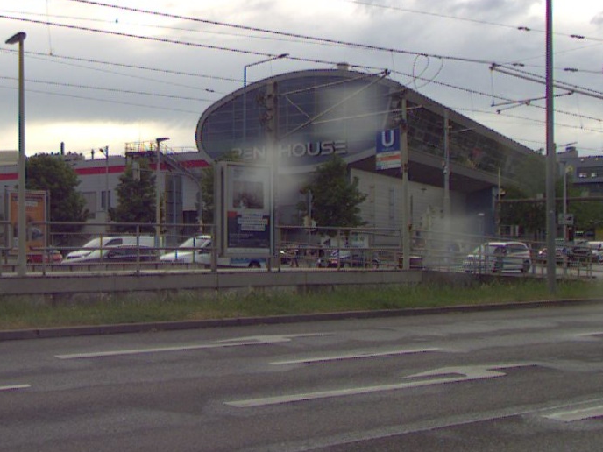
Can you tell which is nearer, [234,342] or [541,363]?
[541,363]

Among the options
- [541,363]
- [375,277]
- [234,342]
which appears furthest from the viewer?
[375,277]

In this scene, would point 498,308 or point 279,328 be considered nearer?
point 279,328

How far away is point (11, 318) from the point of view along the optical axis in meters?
11.6

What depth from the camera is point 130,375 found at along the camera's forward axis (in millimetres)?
8316

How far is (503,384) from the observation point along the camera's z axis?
350 inches

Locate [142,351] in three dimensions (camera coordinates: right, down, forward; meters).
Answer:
(-1.85, 1.42, 9.94)

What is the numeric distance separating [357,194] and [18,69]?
64978 millimetres

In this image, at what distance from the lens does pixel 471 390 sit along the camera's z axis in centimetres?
855

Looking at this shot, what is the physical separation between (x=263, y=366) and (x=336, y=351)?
1.68 metres

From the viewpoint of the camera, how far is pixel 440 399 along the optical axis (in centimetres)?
795

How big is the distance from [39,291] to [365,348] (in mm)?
6129

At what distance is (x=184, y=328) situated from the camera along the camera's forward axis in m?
12.3

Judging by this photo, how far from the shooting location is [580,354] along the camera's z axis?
11.2 meters

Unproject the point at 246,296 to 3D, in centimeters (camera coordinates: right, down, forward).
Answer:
(-99, 119, 1534)

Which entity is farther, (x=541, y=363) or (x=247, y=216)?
(x=247, y=216)

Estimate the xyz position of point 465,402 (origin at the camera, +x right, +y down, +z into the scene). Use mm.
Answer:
(1361, 1459, 7911)

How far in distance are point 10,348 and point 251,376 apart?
10.1 ft

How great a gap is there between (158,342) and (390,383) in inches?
129

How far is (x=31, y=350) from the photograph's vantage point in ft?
31.5

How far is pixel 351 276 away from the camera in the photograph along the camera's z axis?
65.1 ft

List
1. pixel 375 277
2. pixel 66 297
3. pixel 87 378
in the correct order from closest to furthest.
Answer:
pixel 87 378 < pixel 66 297 < pixel 375 277

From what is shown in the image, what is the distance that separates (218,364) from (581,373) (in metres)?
3.75
